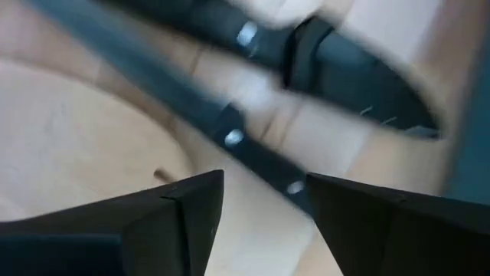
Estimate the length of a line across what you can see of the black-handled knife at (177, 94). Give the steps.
Real size ≈ 1.5 cm
Edges: (168, 106), (189, 80)
Apparent size = √((189 - 168)² + (106 - 80)²) = 33 px
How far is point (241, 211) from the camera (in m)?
0.129
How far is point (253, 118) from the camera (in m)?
0.119
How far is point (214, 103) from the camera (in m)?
0.109
